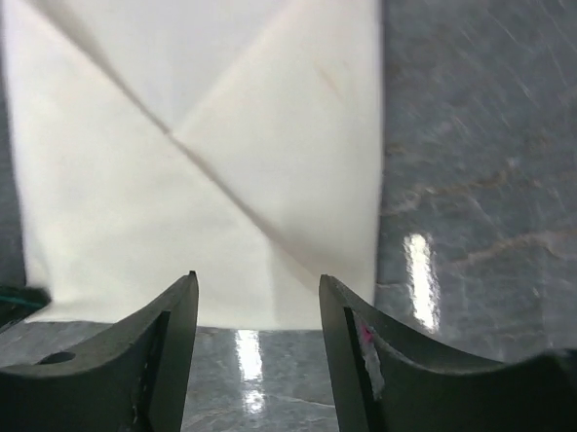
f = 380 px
**Question:** i need the depth for the napkin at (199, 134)
I need it in centimeters. No need to be exact.
**Answer:** 23

**Question:** In the left-right direction, how far is the napkin from the fingers, in centimeters? No need to be exact. Use signs: + is right.
**Answer:** -4

